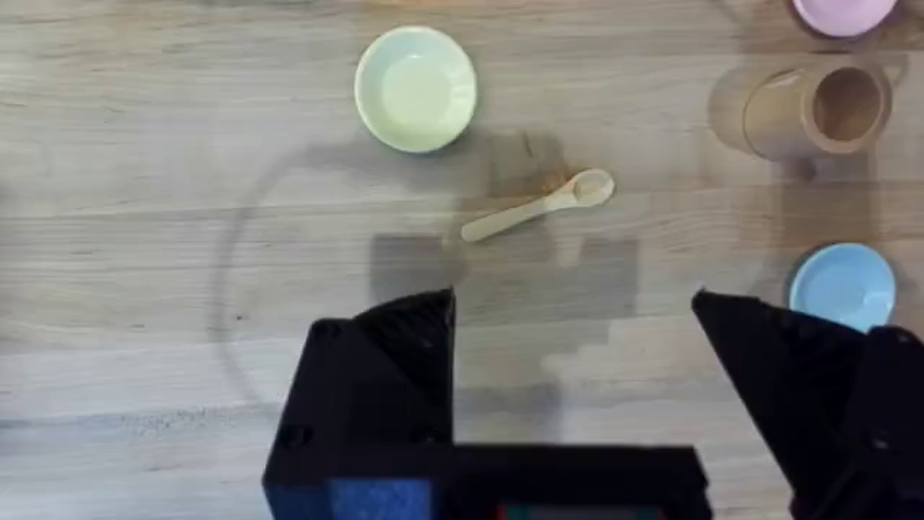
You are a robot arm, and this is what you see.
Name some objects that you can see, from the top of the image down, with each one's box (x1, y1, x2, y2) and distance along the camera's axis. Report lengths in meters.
- pale green bowl: [354, 26, 476, 153], 0.352 m
- wooden cup: [744, 56, 892, 160], 0.345 m
- wooden spoon: [461, 169, 615, 243], 0.368 m
- light blue bowl: [788, 243, 897, 332], 0.389 m

